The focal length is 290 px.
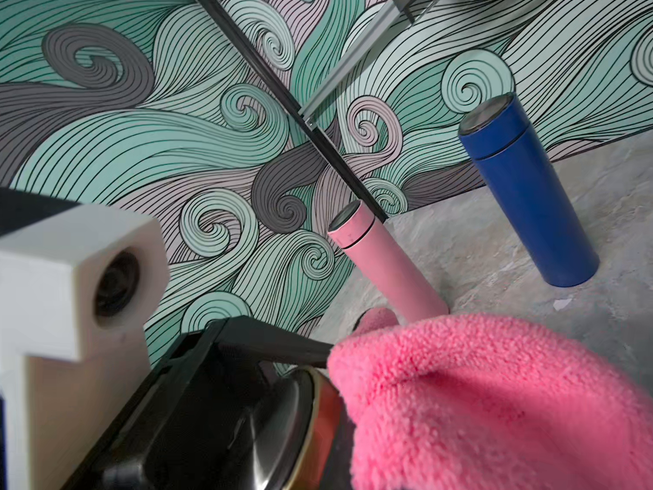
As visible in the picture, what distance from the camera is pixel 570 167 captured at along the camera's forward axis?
0.456m

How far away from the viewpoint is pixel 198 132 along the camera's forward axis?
2.452 ft

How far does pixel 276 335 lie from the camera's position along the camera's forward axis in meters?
0.147

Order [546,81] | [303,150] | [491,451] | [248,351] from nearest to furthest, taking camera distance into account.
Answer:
[491,451] → [248,351] → [546,81] → [303,150]

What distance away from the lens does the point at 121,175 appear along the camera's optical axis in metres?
0.667

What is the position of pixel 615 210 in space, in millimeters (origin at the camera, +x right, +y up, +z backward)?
(391, 44, -339)

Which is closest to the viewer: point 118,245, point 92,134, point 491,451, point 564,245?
point 491,451

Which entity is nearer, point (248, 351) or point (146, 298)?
point (146, 298)

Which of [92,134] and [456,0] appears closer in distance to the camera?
[456,0]

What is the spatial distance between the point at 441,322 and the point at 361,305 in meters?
0.608

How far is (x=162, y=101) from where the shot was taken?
2.353ft

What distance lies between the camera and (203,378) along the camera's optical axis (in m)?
0.132

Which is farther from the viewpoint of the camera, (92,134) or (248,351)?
(92,134)

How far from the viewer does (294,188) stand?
0.862 m

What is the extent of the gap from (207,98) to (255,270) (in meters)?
0.418

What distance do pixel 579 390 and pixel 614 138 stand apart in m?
0.622

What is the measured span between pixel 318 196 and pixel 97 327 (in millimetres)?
828

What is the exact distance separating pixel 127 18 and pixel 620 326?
1009 mm

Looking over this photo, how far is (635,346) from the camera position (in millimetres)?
235

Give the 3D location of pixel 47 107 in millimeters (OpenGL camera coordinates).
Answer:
(-515, 241, -621)

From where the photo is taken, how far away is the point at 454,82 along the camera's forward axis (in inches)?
22.45

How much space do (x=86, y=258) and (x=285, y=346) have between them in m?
0.084

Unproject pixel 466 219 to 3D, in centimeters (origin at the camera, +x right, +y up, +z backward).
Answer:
(30.4, 5.1, -58.8)
